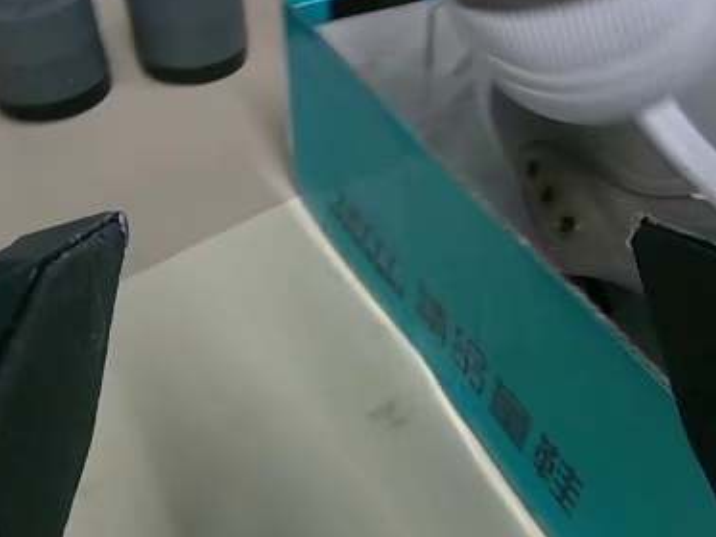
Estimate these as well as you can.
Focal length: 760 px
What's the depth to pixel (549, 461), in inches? Estimated at 8.1 in.
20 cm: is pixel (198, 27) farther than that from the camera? yep
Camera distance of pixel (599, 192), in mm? The depth is 220 mm.
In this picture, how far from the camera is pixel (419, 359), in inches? Estimated at 10.3 in.
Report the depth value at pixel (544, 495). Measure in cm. Roughly 21.6 cm from the viewpoint.
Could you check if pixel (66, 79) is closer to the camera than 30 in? yep
